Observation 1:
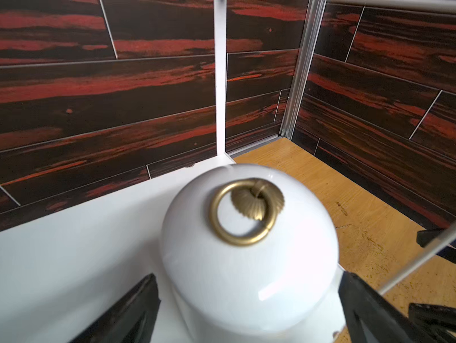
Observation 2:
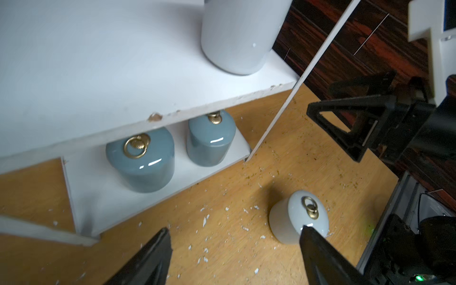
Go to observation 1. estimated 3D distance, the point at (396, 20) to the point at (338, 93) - 18.0 cm
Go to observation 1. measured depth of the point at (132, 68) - 34.8 cm
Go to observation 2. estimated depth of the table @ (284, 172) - 38.3 cm
